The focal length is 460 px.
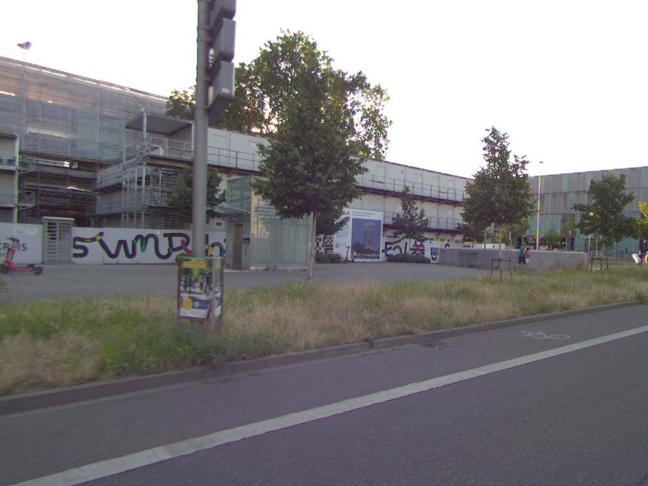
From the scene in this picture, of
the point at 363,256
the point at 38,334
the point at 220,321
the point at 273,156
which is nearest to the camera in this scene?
the point at 38,334

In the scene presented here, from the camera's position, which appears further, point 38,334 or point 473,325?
point 473,325

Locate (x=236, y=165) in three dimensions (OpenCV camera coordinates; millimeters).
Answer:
(-5898, -5103, 32411)

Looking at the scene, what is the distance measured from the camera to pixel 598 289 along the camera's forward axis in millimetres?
13414

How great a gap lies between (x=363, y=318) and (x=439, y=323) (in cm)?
147

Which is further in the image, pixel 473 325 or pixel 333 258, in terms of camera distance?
pixel 333 258

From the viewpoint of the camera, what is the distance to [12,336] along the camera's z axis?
6.07m

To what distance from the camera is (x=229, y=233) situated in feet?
76.8

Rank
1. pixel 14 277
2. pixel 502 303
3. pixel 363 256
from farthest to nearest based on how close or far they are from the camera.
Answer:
1. pixel 363 256
2. pixel 14 277
3. pixel 502 303

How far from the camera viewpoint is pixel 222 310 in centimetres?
747

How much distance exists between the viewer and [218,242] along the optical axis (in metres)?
30.2

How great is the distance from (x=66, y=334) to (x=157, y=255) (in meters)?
23.6

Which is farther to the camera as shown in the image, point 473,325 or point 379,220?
point 379,220

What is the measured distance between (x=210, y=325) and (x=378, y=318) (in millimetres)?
2802

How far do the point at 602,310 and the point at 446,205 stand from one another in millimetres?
35159

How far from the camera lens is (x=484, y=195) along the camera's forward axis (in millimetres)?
17301

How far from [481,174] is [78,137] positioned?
191ft

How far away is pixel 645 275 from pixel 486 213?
8071 mm

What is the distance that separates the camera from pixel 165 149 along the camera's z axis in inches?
1387

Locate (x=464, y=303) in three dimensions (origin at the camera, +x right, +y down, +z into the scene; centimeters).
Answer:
(308, 126, 989)

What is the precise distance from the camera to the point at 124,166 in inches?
1257

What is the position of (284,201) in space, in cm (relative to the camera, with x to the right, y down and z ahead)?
(-102, -105, 1242)

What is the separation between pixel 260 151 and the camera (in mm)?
13191
